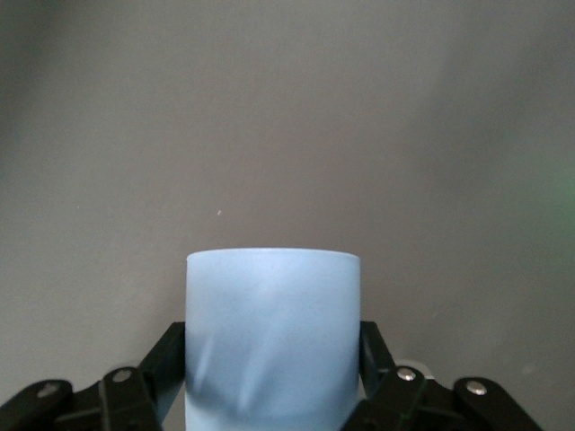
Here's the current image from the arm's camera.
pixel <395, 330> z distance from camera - 52.0 centimetres
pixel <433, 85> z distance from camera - 45.1 centimetres
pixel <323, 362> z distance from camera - 11.5 centimetres
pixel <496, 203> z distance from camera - 47.8 centimetres
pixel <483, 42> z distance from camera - 43.8 centimetres
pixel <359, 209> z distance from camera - 48.6 centimetres
